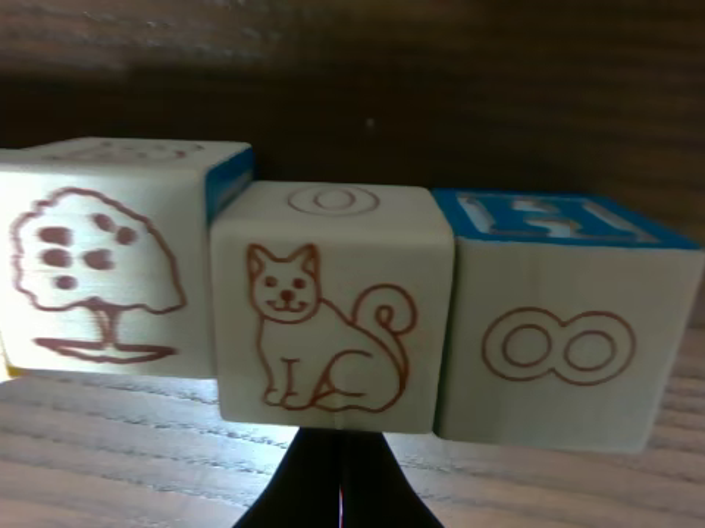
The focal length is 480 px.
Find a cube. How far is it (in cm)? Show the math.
Pixel: (332, 250)
Opposite edges: (215, 301), (445, 310)
Span in the image = √((445 − 215)² + (310 − 301)²) = 230 px
Actual span ≈ 2.8 cm
Distance from the camera = focal length × actual span ÷ span in the image = 480 × 2.8 ÷ 230 = 5.8 cm
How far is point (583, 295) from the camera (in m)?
0.057
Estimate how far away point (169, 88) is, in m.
0.080
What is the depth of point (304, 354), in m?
0.060
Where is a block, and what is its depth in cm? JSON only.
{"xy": [577, 276], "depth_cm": 5.6}
